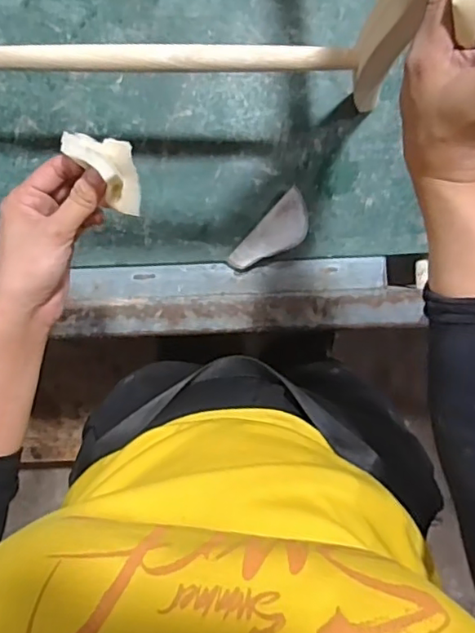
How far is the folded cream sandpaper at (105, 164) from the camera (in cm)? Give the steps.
Edges: (66, 132), (137, 217)
Real span: about 7.7 cm
Span in the image = sqrt((137 - 66)^2 + (217 - 132)^2) = 111 px
Focal length: about 570 px
Distance = focal length * real span / span in the image = 570 * 7.7 / 111 = 39.5 cm
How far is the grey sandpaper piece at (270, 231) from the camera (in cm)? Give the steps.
Edges: (301, 193), (232, 268)
Real span: about 12.4 cm
Span in the image = sqrt((301 - 232)^2 + (268 - 193)^2) = 102 px
Distance = focal length * real span / span in the image = 570 * 12.4 / 102 = 69.3 cm
